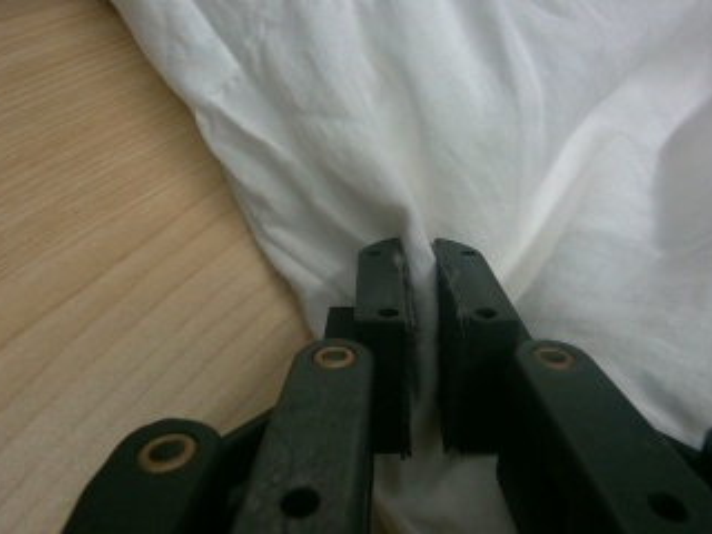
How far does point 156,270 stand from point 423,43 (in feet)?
0.301

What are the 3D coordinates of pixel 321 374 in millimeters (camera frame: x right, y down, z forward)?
(-5, 15, 67)

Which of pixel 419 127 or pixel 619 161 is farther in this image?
pixel 619 161

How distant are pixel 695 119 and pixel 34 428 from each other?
0.724ft

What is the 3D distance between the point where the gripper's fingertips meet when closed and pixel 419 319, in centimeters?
2.2

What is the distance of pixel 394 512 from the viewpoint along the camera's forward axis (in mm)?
86

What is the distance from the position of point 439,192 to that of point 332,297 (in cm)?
3.9

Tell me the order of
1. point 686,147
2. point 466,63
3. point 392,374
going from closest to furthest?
point 392,374 → point 466,63 → point 686,147

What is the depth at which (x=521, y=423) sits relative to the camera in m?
0.068

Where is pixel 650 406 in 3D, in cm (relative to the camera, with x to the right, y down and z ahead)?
(6.4, 3.0, 10.3)

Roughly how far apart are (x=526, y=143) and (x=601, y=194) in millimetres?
33

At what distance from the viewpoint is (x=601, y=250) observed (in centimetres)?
13.0

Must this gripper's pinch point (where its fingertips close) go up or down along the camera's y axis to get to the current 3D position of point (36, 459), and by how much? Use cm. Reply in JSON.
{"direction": "down", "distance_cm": 2.9}

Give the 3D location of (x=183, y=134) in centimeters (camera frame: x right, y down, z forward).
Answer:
(-4.6, -3.6, 13.2)

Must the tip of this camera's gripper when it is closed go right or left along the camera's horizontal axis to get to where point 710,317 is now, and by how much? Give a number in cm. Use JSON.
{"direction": "right", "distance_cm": 7.3}

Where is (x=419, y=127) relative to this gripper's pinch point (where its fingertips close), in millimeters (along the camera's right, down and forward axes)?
(3, -43, 10)

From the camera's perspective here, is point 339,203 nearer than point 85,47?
Yes

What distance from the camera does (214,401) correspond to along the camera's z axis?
0.336 feet

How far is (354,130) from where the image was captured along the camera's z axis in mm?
108

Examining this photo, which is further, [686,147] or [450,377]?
[686,147]

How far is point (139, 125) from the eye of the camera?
13.7cm

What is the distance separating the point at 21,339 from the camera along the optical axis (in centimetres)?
10.4

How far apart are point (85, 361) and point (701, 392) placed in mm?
132

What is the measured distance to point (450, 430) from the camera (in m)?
0.082

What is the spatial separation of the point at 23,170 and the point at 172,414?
0.252 feet

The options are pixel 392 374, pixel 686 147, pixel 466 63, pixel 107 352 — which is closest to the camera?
pixel 392 374

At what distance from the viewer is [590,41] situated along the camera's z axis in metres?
0.162
